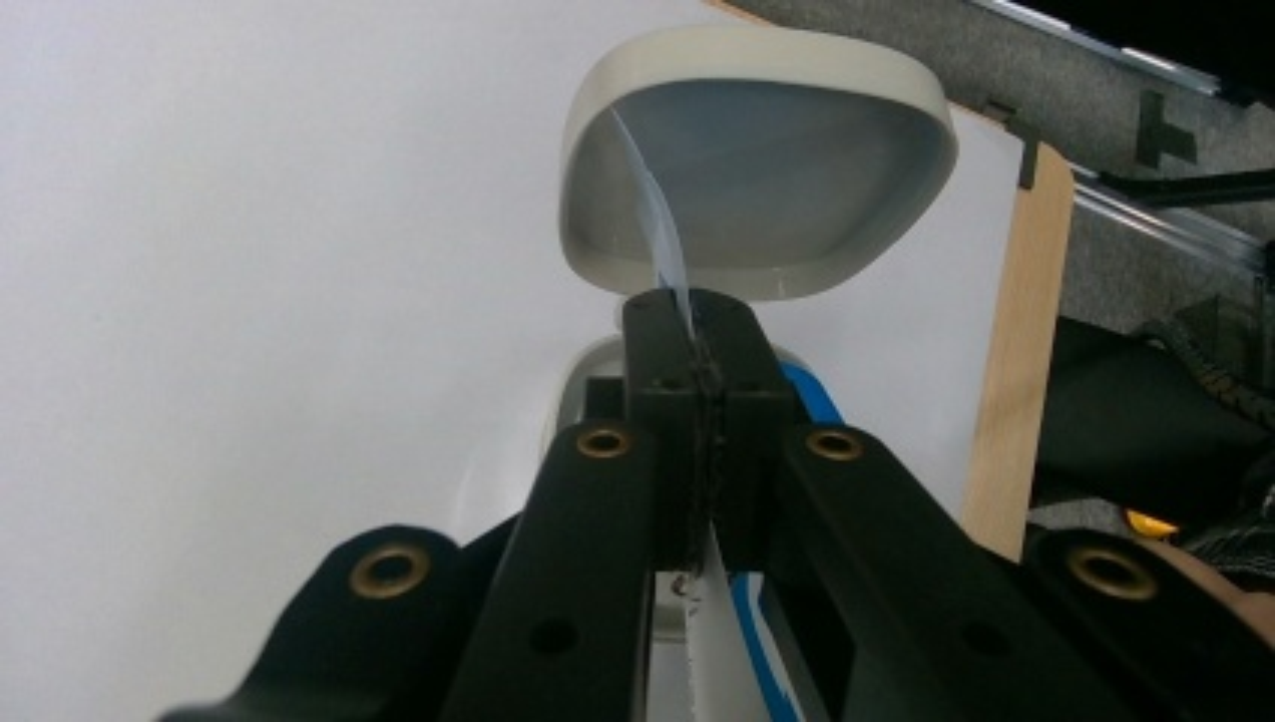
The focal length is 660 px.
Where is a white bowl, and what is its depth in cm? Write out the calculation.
Pixel: (759, 166)
Endpoints: (565, 151), (949, 177)
Apparent size = √((949 - 565)² + (177 - 151)²) = 385 px
Actual size ≈ 7.3 cm
Distance from the camera = focal length · actual size / apparent size = 660 · 7.3 / 385 = 12.5 cm
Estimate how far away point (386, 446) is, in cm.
24.9
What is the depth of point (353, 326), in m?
0.26
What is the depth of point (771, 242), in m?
0.16
